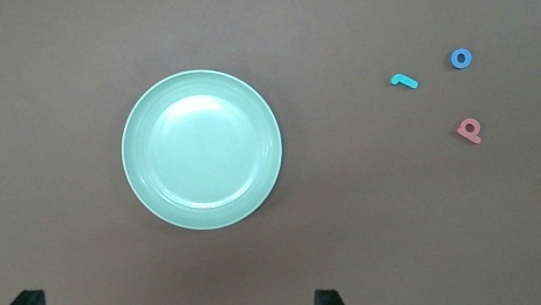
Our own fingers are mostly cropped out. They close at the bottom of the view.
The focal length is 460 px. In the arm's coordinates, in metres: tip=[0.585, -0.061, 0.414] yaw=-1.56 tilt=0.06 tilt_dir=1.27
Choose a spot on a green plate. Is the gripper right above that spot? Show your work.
Green plate: pixel (201, 140)
Going straight down, the gripper lands at: (220, 154)
Error right in the image: about -0.023 m
Error up in the image: about 0.018 m
Image right, in the arm's axes = (cos(yaw), sin(yaw)) = (cos(-1.56), sin(-1.56)) = (0.011, -1.000)
Image up, in the arm's axes = (-sin(yaw), cos(yaw)) = (1.000, 0.011)
Move = error right * image right + error up * image up = -0.023 * (0.011, -1.000) + 0.018 * (1.000, 0.011) = (0.018, 0.023) m
Goal = tip + move = (0.585, -0.061) + (0.018, 0.023) = (0.603, -0.038) m
Length of the move = sqrt(0.018^2 + 0.023^2) = 0.029 m
Lined up (within 0.02 m)? 0.029 >= 0.02, so no
